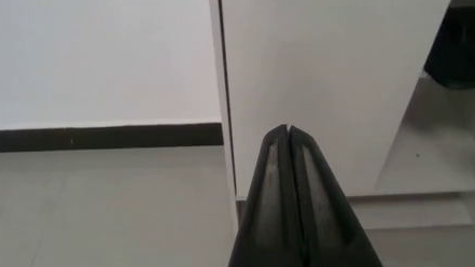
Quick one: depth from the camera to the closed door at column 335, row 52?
~35.9 cm.
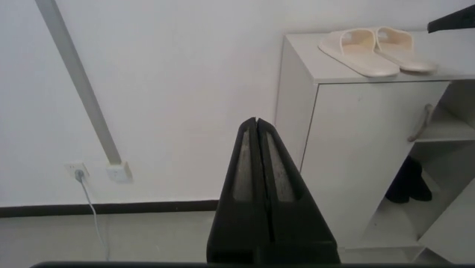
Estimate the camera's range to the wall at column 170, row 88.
~64.4 cm.
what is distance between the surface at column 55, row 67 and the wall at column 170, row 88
~27.9 cm.
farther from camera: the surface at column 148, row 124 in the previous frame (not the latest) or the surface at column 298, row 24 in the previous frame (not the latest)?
The surface at column 148, row 124 in the previous frame (not the latest).
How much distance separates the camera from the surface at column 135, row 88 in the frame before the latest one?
~66.1 cm.
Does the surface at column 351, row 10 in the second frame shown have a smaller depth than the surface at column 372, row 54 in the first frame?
No.
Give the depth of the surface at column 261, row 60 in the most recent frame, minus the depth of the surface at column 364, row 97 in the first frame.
22.0 cm.
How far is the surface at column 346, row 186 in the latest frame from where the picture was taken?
~55.5 cm.
